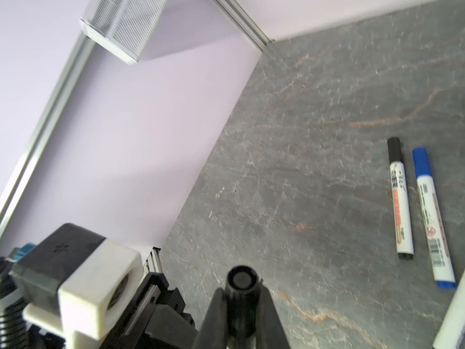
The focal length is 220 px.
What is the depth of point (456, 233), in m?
0.211
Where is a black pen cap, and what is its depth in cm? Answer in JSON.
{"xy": [394, 149], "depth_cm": 27.1}
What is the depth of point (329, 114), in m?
0.382
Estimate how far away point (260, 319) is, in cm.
7.1
